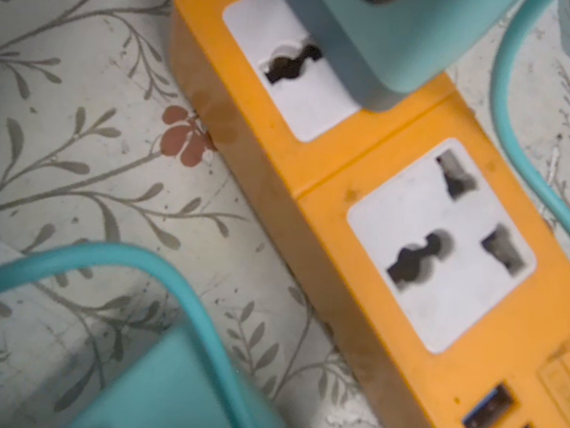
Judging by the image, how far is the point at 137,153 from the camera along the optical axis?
0.13 m

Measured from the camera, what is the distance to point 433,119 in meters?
0.11

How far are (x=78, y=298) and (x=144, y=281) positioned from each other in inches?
0.67

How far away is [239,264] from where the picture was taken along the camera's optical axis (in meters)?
0.13

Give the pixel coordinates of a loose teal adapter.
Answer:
(157, 422)

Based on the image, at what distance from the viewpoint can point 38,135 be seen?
0.13m

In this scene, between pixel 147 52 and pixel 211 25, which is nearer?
pixel 211 25

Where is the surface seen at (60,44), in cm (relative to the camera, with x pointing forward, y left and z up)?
(13.4, 6.3, 4.4)

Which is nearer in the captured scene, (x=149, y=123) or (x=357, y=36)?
(x=357, y=36)

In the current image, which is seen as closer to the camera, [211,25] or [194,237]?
[211,25]

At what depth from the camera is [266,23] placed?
108 mm

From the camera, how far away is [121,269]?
129 mm

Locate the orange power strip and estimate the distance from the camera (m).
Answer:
(336, 203), 0.106 m

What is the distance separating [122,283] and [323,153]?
63 millimetres

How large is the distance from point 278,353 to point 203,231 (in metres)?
0.04

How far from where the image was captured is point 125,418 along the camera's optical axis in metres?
0.10

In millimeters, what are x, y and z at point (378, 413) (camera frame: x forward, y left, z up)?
(131, -24, -48)

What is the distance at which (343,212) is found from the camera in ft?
0.35

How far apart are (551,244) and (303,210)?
0.06m
